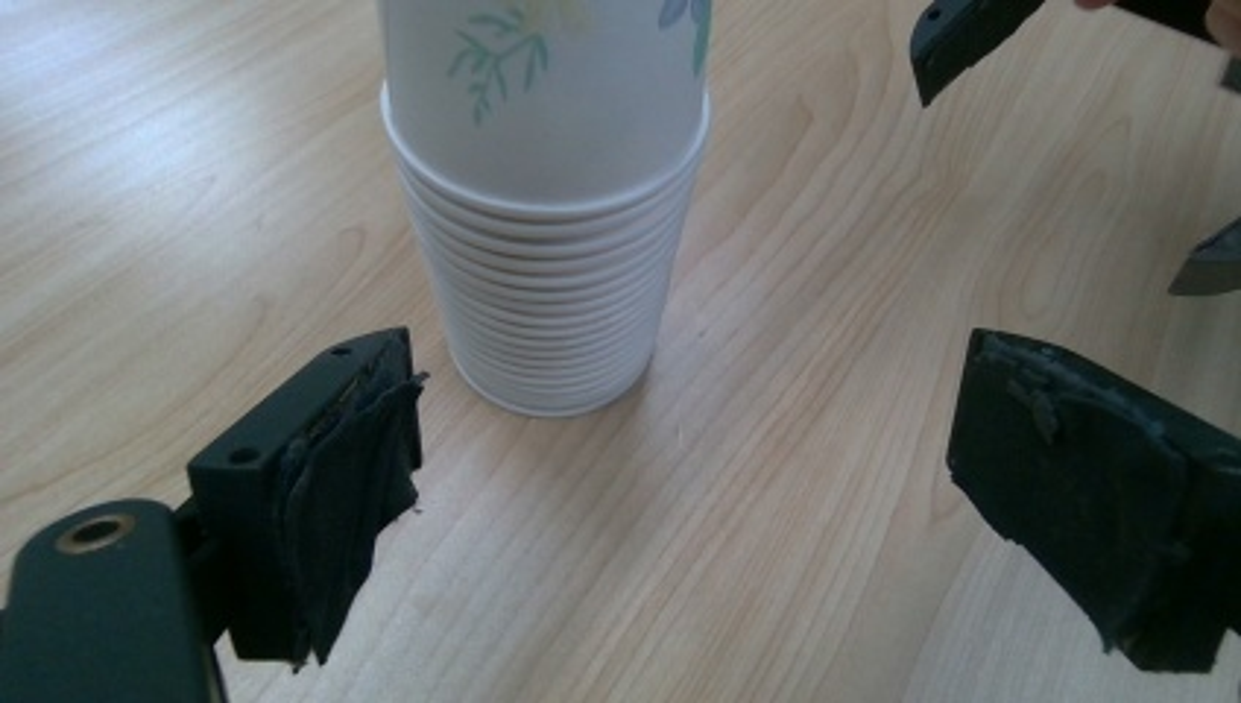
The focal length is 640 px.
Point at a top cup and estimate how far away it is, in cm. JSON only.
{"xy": [545, 89], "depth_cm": 10.5}
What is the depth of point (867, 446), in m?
0.208
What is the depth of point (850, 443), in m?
0.208
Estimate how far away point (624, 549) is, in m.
0.185
